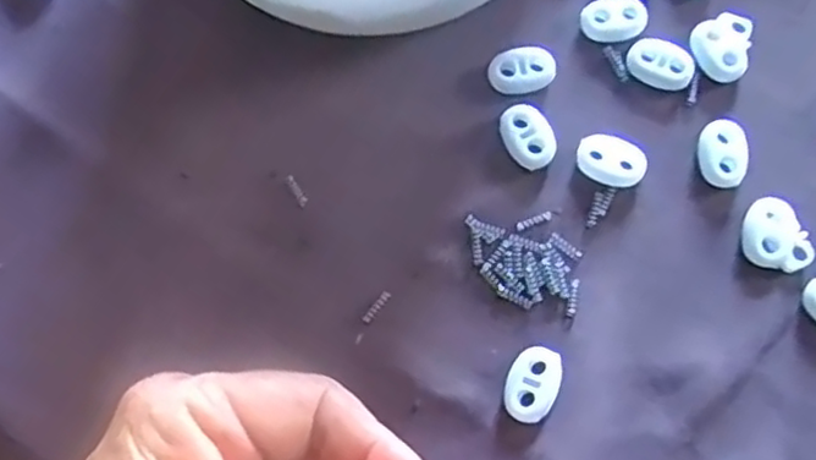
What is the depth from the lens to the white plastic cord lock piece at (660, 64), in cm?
27.2
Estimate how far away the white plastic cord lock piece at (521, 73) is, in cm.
27.3
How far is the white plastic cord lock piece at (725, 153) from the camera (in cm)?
26.4
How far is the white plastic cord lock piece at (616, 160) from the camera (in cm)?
26.5
